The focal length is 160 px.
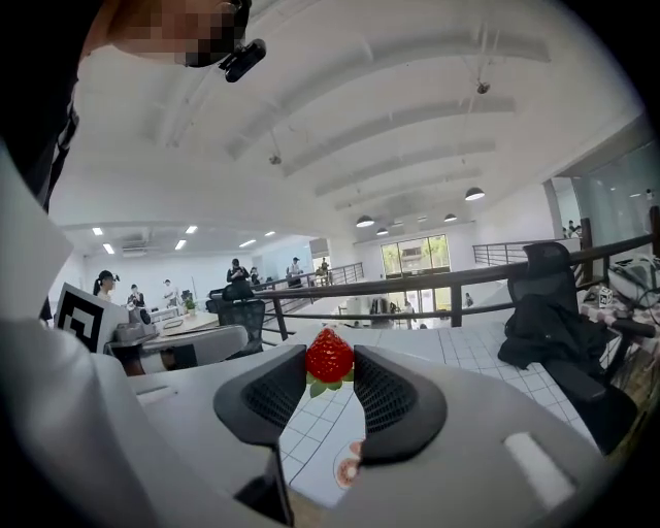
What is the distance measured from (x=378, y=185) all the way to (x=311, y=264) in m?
3.626

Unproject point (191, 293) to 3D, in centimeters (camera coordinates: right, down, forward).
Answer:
(-574.8, 110.3, 516.5)

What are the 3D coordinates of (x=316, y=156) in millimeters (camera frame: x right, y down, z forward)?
(-315, -2493, 3078)

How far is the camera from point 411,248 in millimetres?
6009

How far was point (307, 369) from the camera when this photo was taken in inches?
3.91

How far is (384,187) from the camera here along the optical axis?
4753 millimetres

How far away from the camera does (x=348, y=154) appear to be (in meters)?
3.193

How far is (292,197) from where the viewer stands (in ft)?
13.537

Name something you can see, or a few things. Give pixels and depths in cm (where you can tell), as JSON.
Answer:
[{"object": "plate", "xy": [348, 470]}, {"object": "strawberry", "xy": [328, 355], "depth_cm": 9.8}]

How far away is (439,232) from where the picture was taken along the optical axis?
5.490 m

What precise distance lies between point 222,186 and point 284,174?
1567 millimetres

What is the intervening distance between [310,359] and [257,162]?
12.313 feet

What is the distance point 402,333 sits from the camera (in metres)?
0.732

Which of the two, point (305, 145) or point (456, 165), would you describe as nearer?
point (305, 145)

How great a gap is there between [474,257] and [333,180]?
6.184 meters

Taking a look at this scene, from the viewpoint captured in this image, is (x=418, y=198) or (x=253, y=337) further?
(x=418, y=198)

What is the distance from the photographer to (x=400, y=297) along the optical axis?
6868 mm

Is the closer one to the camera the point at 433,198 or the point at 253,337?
the point at 253,337
